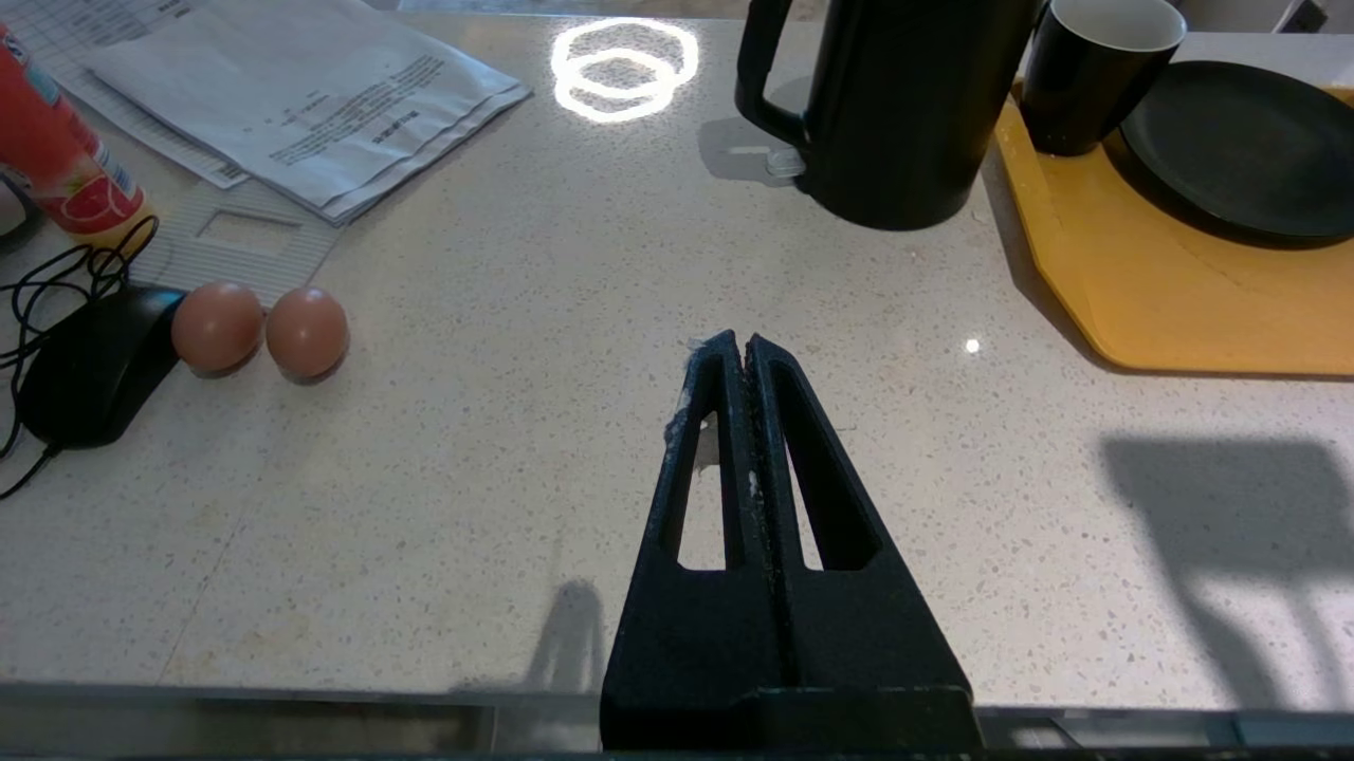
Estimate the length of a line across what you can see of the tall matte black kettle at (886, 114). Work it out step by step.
Actual size ≈ 16.7 cm
Edge pixels: (743, 114), (999, 114)
Size in pixels = 999 − 743 = 256 px
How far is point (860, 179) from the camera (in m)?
0.480
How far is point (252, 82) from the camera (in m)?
0.572
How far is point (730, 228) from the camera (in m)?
0.504
